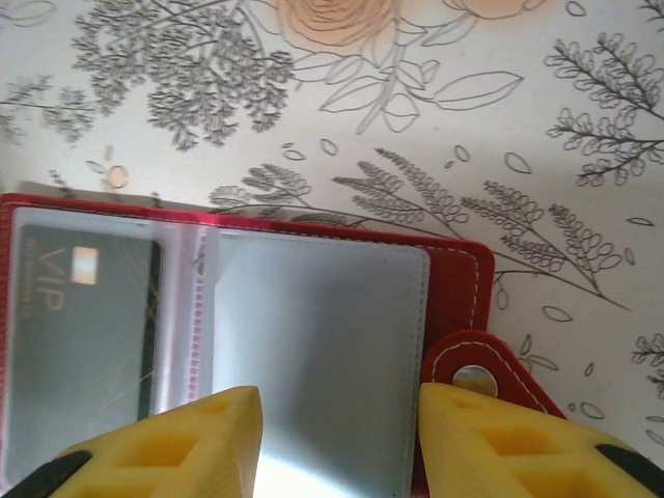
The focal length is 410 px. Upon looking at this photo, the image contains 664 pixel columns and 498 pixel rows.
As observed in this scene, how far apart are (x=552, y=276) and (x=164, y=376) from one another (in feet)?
0.36

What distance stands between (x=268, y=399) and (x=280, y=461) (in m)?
0.02

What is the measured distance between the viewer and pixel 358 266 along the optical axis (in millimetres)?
97

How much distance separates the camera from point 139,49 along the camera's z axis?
127 mm

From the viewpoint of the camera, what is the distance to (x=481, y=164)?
9.9cm

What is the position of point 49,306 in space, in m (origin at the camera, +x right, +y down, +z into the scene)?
(-0.093, 0.019, 0.130)

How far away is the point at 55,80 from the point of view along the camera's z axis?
0.14 metres

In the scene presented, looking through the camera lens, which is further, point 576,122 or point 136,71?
point 136,71

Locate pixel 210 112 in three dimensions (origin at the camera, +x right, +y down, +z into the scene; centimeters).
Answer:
(-3.7, -4.0, 12.0)

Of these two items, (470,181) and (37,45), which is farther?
(37,45)

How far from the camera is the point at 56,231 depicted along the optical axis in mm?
127

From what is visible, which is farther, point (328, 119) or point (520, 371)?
point (328, 119)

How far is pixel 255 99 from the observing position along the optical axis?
11.6 centimetres

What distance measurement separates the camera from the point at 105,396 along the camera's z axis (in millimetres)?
126

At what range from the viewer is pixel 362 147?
10.7 centimetres

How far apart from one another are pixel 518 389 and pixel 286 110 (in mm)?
91

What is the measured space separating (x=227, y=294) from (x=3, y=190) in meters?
0.10

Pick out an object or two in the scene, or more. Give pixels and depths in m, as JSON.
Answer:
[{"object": "dark VIP credit card", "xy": [83, 332], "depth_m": 0.127}]
